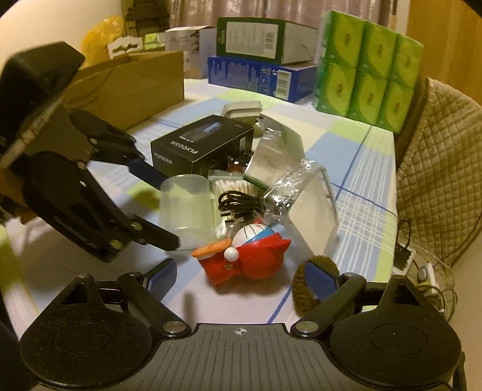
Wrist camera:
[request] Is the yellow plastic bag nearer to the camera than the toy at (253, 255), or the other way round? Format: JSON
[reply] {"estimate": "toy"}
[request] To grasp the toy at (253, 255), what opening width is needed in centimetres? Format: JSON
[reply] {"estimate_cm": 3.8}
[request] What is the true length of the toy at (253, 255), not its size in pixels in centimetres? Format: JSON
[reply] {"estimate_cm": 6.4}
